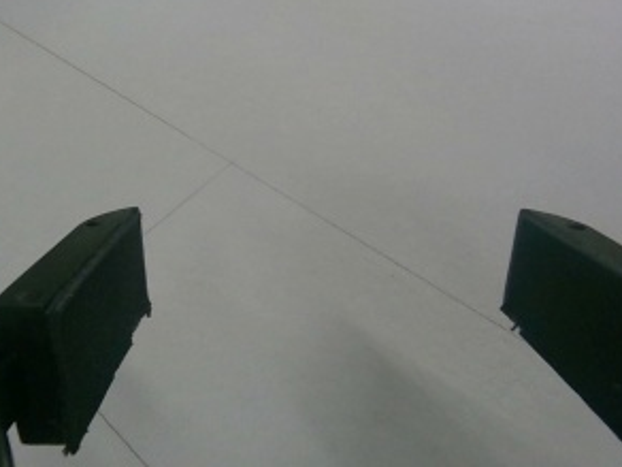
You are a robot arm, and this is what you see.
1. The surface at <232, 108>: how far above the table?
Its height is 0.0 cm.
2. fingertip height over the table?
I'd estimate 4.1 cm.
